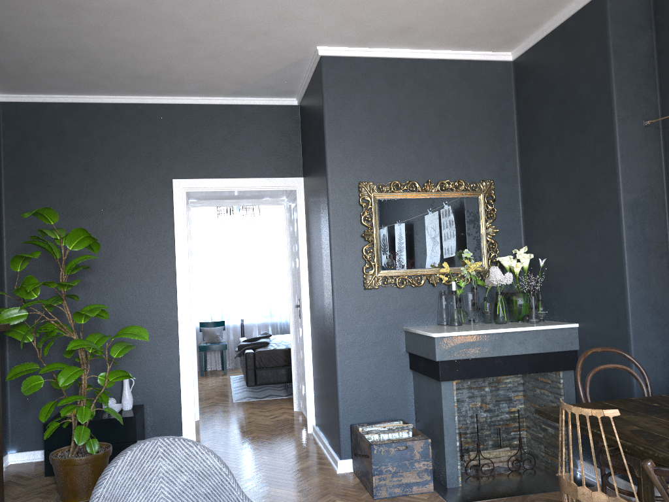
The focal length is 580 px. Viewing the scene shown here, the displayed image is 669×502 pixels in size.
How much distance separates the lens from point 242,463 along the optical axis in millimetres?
4335

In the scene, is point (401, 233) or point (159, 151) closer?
point (401, 233)

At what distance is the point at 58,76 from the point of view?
4.45m

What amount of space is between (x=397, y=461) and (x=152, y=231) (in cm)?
284

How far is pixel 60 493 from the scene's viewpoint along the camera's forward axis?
369cm

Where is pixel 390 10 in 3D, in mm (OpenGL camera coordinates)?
(350, 1563, -3631)

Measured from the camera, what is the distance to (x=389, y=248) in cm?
417

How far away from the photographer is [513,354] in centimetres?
369

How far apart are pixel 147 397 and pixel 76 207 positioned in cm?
170

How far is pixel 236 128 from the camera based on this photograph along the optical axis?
515cm

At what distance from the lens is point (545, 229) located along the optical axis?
410 centimetres

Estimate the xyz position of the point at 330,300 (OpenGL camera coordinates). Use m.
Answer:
(-0.03, -0.29, -4.19)

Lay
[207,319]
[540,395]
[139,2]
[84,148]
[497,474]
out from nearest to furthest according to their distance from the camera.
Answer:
[139,2]
[497,474]
[540,395]
[84,148]
[207,319]

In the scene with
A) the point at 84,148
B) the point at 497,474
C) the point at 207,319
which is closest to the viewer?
the point at 497,474

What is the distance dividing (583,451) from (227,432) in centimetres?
303

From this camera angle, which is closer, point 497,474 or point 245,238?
point 497,474

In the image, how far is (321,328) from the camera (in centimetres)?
462

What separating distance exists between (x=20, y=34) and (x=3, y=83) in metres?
1.01

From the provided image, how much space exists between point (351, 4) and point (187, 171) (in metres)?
2.20

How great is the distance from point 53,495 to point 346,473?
1962 mm

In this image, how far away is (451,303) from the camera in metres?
4.07

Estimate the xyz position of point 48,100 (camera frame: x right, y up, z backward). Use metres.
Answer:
(-2.40, 1.34, -4.85)
